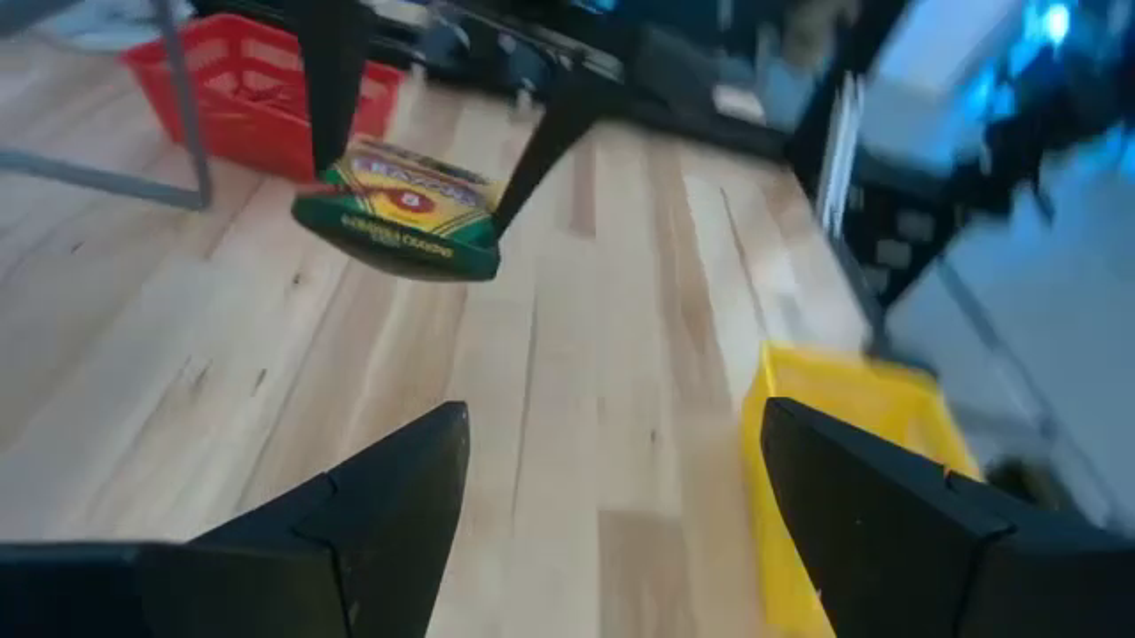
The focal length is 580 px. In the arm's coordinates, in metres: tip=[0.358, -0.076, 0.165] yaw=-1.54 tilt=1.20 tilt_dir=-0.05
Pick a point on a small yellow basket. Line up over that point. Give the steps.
Small yellow basket: at (876, 396)
Spot straight below the gripper: below the picture
Gap right in the picture: about 0.205 m
Gap up in the picture: about 0.159 m
Picture right, in the arm's axes = (cos(yaw), sin(yaw)) = (cos(-1.54), sin(-1.54)) = (0.031, -1.000)
Picture up, in the arm's axes = (-sin(yaw), cos(yaw)) = (1.000, 0.031)
Move = gap right * picture right + gap up * picture up = 0.205 * (0.031, -1.000) + 0.159 * (1.000, 0.031) = (0.165, -0.200) m
Goal = tip + move = (0.358, -0.076) + (0.165, -0.200) = (0.523, -0.276) m
Distance to move = sqrt(0.165^2 + (-0.200)^2) = 0.259 m
Lined up before the move (within 0.02 m)? 0.259 >= 0.02, so no
